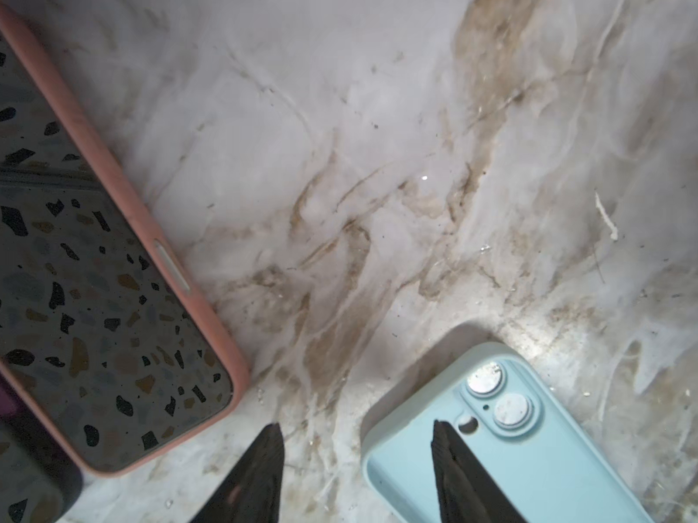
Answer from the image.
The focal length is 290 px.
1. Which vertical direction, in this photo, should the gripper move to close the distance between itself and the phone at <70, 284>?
up
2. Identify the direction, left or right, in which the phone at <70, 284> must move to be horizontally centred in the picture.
right
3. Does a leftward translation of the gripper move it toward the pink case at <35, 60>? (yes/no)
yes
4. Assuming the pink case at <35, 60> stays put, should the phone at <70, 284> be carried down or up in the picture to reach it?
up
